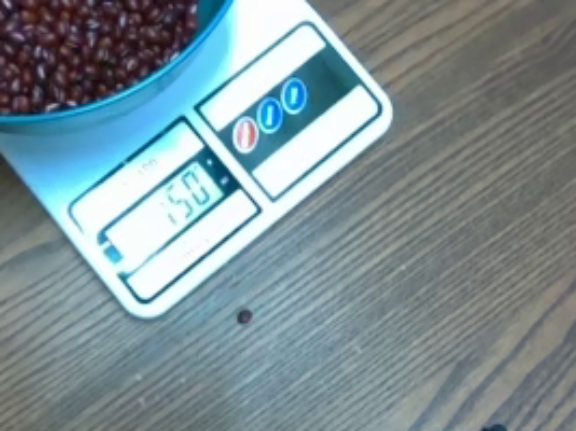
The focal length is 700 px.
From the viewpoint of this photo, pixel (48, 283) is 30.5 cm away.
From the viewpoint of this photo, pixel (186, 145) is 30.9 cm away.
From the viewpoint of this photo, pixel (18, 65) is 26.7 cm away.
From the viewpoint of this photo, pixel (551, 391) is 33.1 cm away.
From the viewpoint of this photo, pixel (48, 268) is 30.7 cm away.
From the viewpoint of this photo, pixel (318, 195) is 33.5 cm away.
